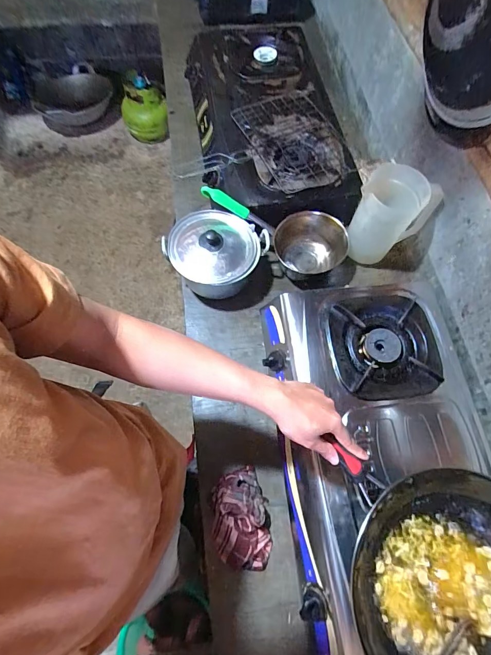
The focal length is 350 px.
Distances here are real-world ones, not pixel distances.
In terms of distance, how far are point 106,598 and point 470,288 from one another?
81.3 cm

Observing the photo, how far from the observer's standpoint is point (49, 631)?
0.862 feet

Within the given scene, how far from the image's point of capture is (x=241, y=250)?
779 millimetres

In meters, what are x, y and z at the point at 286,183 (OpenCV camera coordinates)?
(0.100, -0.355, 0.854)

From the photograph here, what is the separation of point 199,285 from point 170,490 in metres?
0.490

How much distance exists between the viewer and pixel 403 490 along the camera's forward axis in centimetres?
52.4

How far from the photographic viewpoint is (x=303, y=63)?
97.5cm

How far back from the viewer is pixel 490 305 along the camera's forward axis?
26.93 inches

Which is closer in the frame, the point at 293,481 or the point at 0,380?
the point at 0,380

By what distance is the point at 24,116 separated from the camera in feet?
6.593

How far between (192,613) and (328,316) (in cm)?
96.8

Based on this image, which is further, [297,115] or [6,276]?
[297,115]

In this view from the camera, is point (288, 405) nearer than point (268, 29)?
Yes

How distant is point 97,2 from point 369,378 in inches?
73.85

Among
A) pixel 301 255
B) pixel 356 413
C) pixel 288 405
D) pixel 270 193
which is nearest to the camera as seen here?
pixel 288 405

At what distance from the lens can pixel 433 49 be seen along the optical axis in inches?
24.23

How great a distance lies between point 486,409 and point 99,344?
765 millimetres

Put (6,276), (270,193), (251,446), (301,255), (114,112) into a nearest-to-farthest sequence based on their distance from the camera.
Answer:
(6,276) → (251,446) → (270,193) → (301,255) → (114,112)

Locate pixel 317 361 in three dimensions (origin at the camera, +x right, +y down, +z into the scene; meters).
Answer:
(0.145, 0.069, 0.694)

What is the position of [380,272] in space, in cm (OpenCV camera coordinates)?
(36.1, -14.6, 92.7)

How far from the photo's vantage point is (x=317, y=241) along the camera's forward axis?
3.009ft

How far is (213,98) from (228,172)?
296mm

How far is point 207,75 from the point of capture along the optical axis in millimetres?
1054
